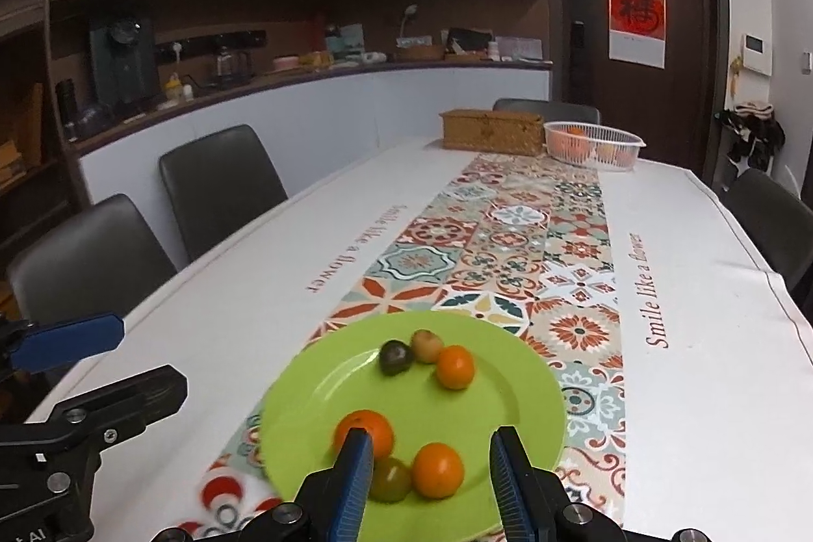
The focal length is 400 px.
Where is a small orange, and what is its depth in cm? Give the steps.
Location: (456, 366)
Endpoints: (455, 345), (455, 391)
Span in the image = 391 - 345 = 46 px
Real span ~ 3.5 cm
Distance from the camera = focal length * real span / span in the image = 400 * 3.5 / 46 = 30.4 cm
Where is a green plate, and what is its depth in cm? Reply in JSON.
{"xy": [491, 398], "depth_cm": 29.8}
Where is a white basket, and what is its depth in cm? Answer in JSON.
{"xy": [594, 145], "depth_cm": 80.7}
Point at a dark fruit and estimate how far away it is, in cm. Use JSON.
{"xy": [394, 357], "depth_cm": 31.5}
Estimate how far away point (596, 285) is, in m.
0.43
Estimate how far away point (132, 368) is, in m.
0.35
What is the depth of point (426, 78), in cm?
169.9
